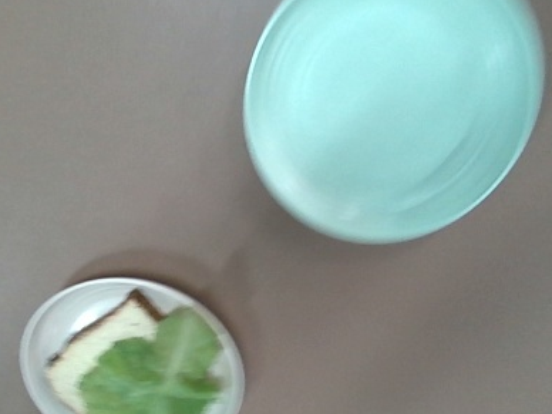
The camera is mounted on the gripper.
Prompt: what is distance of the lettuce at x=150, y=391 to the camera
Use centimetres. No need to be exact. Answer in a sentence.
Response: The camera is 48cm from the lettuce at x=150, y=391.

Prompt: distance camera the spot at pixel x=315, y=225
Use centimetres. No need to be exact. Tell me briefly.
Response: Depth: 43cm.

Prompt: How far does the spot at pixel x=150, y=272 lie from the point of view of this shot? Use centimetres. No need to be exact. Tell me briefly.
Response: Around 47cm.

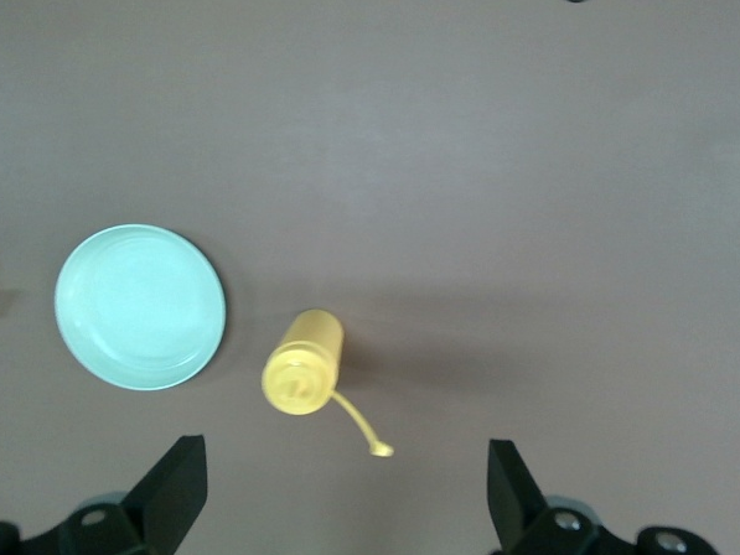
Prompt: what is distance of the yellow bottle at x=303, y=362 to the camera
Use centimetres. No need to be exact. Answer in a sentence.
Response: The camera is 42cm from the yellow bottle at x=303, y=362.

Prompt: distance camera the spot at pixel x=66, y=473
Use centimetres. No need to be exact. Tell me briefly.
Response: Depth: 63cm.

Prompt: How far does the spot at pixel x=668, y=444 lie from the point of view of this shot? Use centimetres. No need to be exact. Tell me briefly.
Response: Around 60cm.

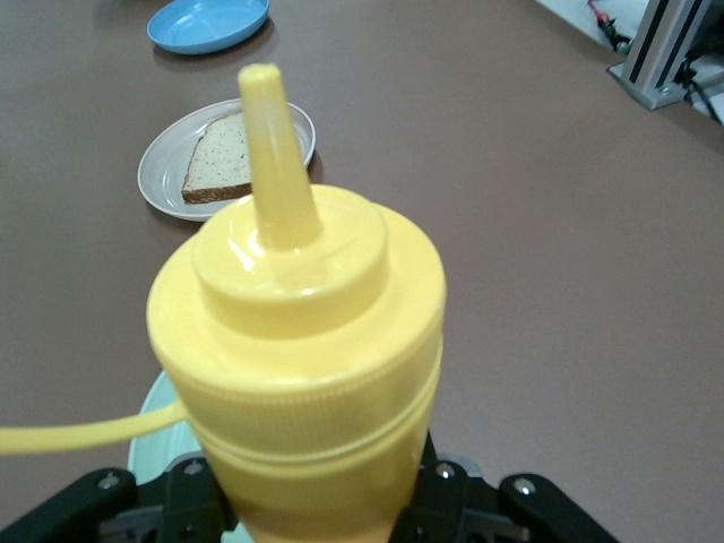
Prompt: what is distance of the spot at pixel x=535, y=135 to the camera
Use centimetres. No need to be exact. Answer in a sentence.
Response: The camera is 47cm from the spot at pixel x=535, y=135.

Prompt: distance camera the upright yellow squeeze bottle at x=304, y=338
Use centimetres. No need to be exact. Tell me briefly.
Response: Depth: 7cm.

Prompt: How far does the spot at pixel x=684, y=181 lie from the point of view of this shot? Use centimetres. No need to be exact. Tell me briefly.
Response: Around 41cm.

